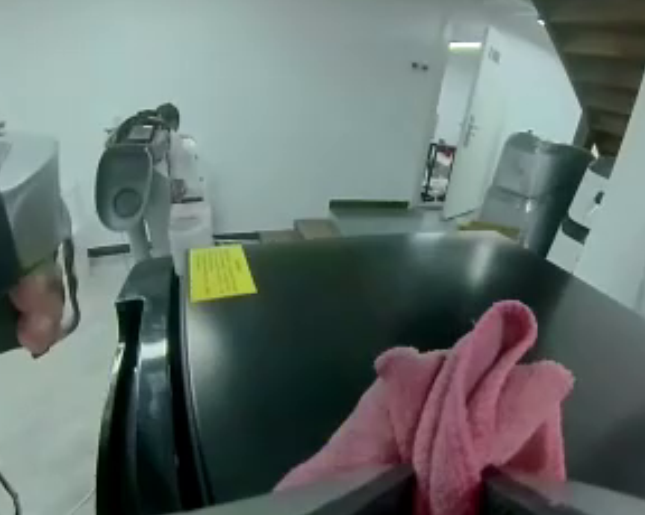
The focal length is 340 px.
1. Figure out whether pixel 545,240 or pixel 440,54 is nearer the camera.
pixel 545,240
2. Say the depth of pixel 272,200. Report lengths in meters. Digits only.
3.45
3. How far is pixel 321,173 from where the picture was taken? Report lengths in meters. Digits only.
3.47
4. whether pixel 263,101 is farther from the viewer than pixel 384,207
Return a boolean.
False
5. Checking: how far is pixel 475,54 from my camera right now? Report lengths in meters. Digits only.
3.30
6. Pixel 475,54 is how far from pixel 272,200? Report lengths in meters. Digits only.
2.71
